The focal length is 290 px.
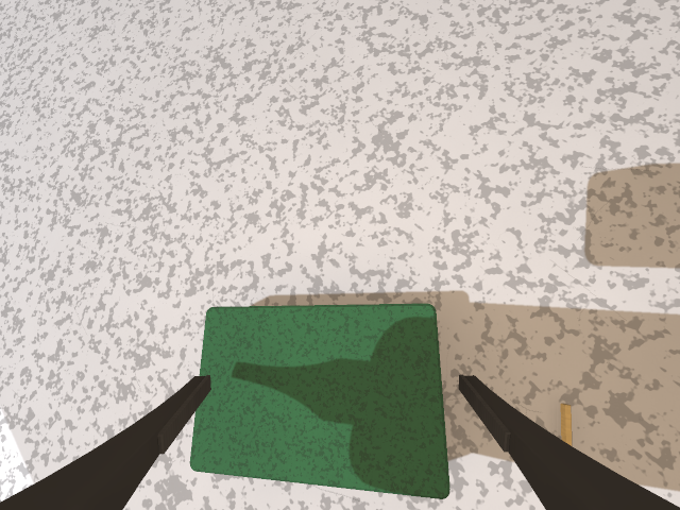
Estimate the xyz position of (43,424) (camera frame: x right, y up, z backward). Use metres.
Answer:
(-0.170, -0.097, -0.166)

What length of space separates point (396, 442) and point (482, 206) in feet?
0.365

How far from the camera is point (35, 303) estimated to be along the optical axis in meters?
0.189

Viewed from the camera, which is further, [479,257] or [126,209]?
[126,209]

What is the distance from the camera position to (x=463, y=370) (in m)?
0.129

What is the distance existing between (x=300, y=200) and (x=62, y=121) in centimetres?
21.6

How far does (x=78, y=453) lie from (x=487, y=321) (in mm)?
224

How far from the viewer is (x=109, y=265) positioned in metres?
0.184

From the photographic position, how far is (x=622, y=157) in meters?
0.136

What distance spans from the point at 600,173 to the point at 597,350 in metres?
0.080

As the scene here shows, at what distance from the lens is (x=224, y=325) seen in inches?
5.08

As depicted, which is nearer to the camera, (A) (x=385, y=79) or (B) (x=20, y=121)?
(A) (x=385, y=79)

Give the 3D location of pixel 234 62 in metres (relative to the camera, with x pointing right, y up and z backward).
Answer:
(-0.074, 0.135, -0.203)

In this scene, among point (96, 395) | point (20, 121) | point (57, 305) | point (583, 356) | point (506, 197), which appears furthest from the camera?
point (20, 121)

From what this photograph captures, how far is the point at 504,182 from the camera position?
0.474 feet

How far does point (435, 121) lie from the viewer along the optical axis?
0.160m

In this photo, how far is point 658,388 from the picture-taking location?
11.3 centimetres
